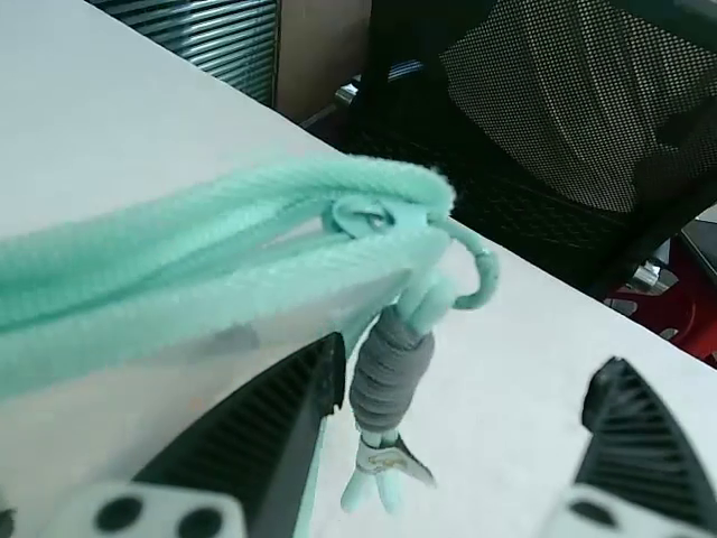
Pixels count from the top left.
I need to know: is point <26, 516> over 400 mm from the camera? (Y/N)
N
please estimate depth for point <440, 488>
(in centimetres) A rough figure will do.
Around 28 cm.
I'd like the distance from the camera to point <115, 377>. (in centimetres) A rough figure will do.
Point <115, 377> sits about 27 cm away.
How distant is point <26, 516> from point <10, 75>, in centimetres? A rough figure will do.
33 cm or so.
